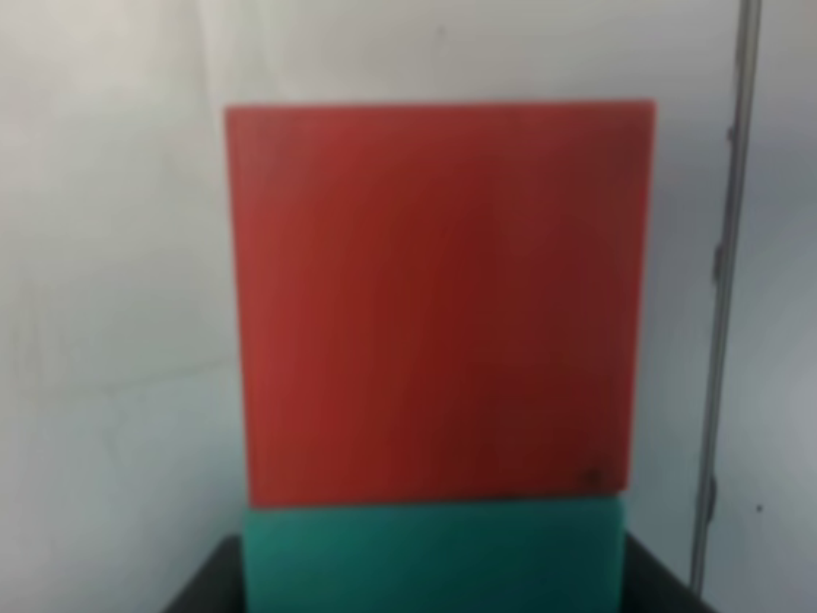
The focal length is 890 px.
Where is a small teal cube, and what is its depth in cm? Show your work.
Pixel: (428, 599)
Opposite edges: (245, 598), (620, 598)
Apparent size = 620 − 245 = 375 px
Real size ≈ 4.1 cm
Distance from the camera = focal length × real size / apparent size = 890 × 4.1 / 375 = 9.7 cm
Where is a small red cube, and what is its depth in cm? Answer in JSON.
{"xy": [434, 292], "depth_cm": 8.7}
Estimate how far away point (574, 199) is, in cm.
8.7
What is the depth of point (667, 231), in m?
0.125
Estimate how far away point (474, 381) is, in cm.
8.9
